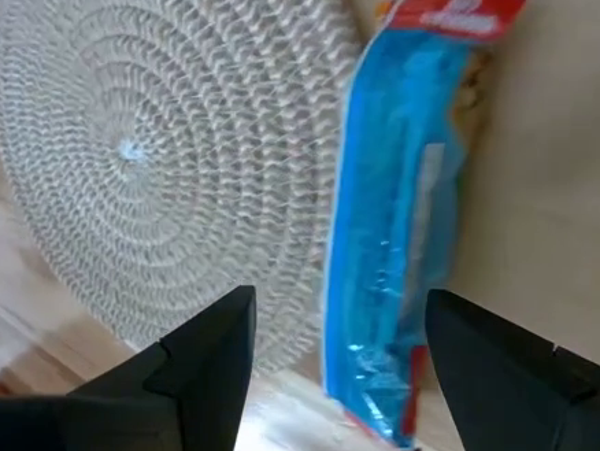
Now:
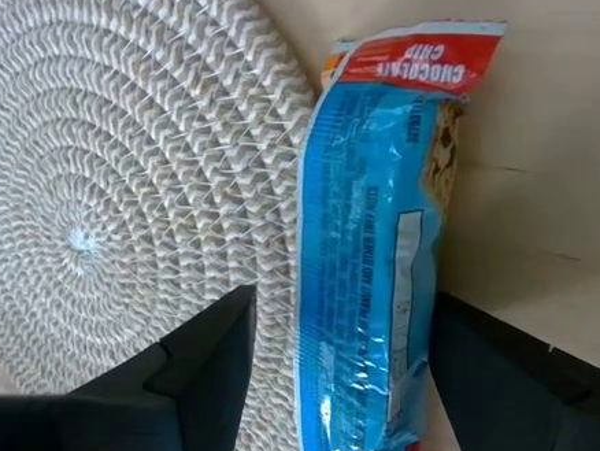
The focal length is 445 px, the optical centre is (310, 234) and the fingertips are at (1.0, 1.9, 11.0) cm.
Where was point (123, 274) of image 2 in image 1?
[166, 185]
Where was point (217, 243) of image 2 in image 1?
[255, 167]
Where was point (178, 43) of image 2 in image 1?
out of view
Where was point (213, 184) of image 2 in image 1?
[259, 114]
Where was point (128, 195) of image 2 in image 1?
[178, 114]
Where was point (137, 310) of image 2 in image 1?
[175, 218]
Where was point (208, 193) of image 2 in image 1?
[254, 123]
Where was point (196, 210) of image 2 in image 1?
[240, 136]
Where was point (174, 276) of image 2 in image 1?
[213, 192]
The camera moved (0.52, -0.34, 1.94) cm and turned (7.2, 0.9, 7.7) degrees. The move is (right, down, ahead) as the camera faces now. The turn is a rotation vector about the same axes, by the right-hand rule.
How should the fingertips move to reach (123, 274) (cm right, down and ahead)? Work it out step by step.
In image 1: (166, 185)
Lens distortion: small
Corrected for the turn = (166, 185) rotated by (-7.2, -0.9, -7.7) degrees = (157, 261)
Parallax in x = 157 - 123 = 34 px
Pixels from centre = 157 - 310 = -153 px
Depth = (focal length × move right - pixels from centre × move ahead) / parallax = (445 × 0.52 - (-153) × 1.94) / 34 = (231.4 - (-296.82)) / 34 = 528.22 / 34 = 15.5 cm
Right of the camera = (x - centre x) × depth / focal length = (123 - 310) × 15.5 / 445 = -6.5 cm
Down from the camera = (y - centre y) × depth / focal length = (274 - 234) × 15.5 / 445 = 1.4 cm
From the fingertips = (right, down, depth) - fingertips = (-6.5, 1.4, 15.5) - (1.0, 1.9, 11.0) = (-7.5, -0.5, 4.5) cm
Would closing now pinch that exact spot? no
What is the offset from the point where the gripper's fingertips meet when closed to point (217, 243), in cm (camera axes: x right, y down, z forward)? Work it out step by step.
In image 1: (255, 167)
Lens distortion: small
Corrected for the turn = (255, 167) rotated by (-7.2, -0.9, -7.7) degrees = (244, 232)
Parallax in x = 244 - 217 = 27 px
Pixels from centre = 244 - 310 = -66 px
Depth = (focal length × move right - pixels from centre × move ahead) / parallax = (445 × 0.52 - (-66) × 1.94) / 27 = (231.4 - (-128.04)) / 27 = 359.44 / 27 = 13.3 cm
Right of the camera = (x - centre x) × depth / focal length = (217 - 310) × 13.3 / 445 = -2.8 cm
Down from the camera = (y - centre y) × depth / focal length = (243 - 234) × 13.3 / 445 = 0.3 cm
From the fingertips = (right, down, depth) - fingertips = (-2.8, 0.3, 13.3) - (1.0, 1.9, 11.0) = (-3.8, -1.6, 2.3) cm
Would closing now pinch that exact spot? no
